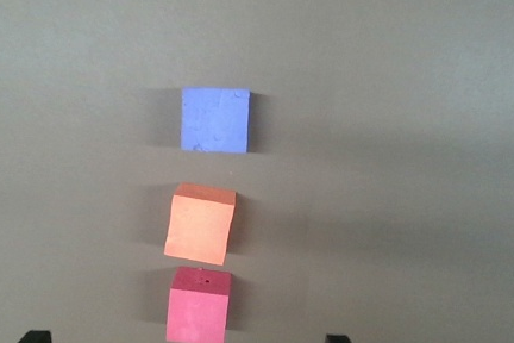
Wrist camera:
For the pinkish-red cube at x=199, y=294 versus the orange block at x=202, y=210 in the camera frame, the vertical direction is down.
The way the blue-purple cube at x=215, y=112 must go, vertically in the frame, to land at the pinkish-red cube at x=199, y=294 is down.
